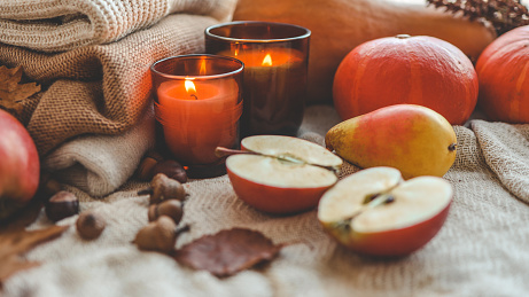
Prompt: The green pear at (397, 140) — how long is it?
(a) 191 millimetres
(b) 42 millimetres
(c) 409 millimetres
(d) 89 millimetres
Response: d

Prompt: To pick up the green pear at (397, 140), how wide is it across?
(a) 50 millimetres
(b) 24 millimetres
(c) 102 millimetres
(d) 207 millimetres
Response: a

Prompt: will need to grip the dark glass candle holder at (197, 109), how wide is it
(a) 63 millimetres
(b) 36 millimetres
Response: a

